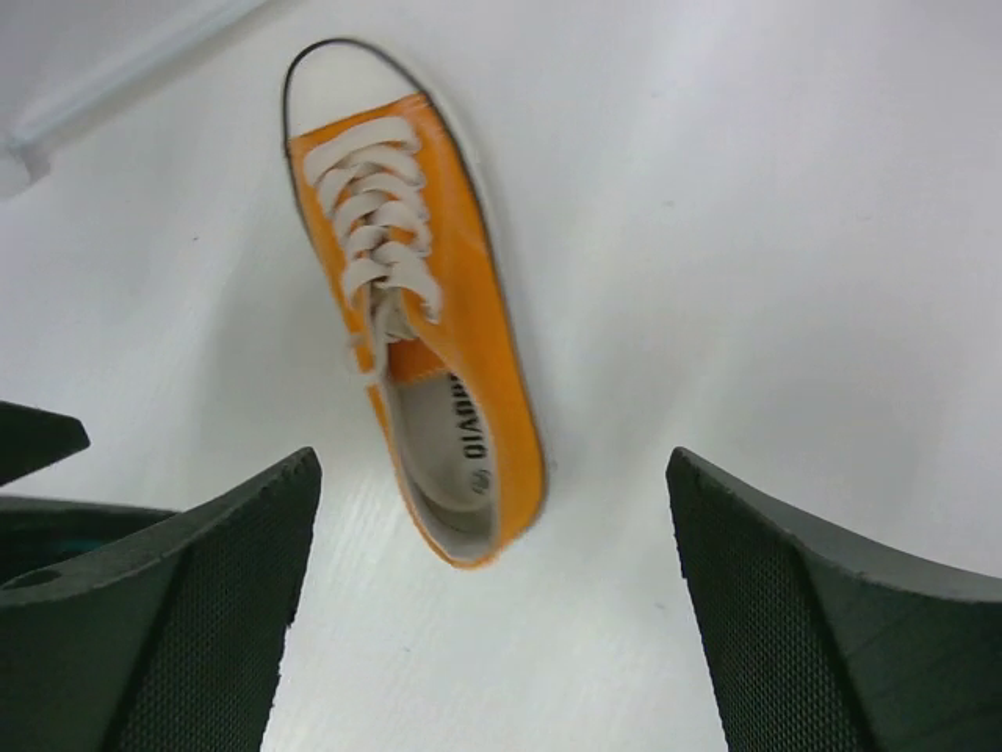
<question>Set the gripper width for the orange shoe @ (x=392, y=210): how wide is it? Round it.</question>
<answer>7 centimetres</answer>
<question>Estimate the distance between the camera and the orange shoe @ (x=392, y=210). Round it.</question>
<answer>25 centimetres</answer>
